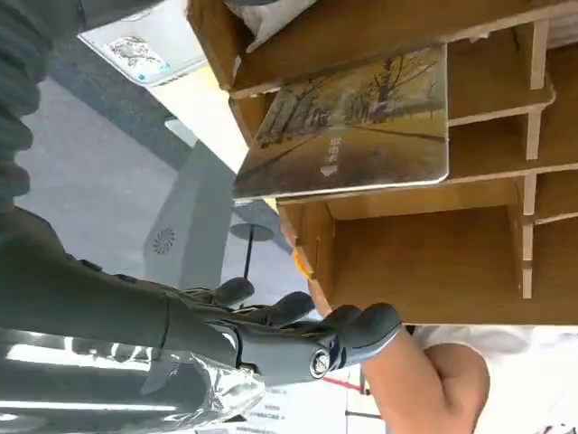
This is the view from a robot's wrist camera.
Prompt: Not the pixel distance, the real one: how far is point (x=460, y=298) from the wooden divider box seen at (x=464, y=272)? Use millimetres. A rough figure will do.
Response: 14 millimeters

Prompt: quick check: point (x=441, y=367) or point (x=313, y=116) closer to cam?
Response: point (x=313, y=116)

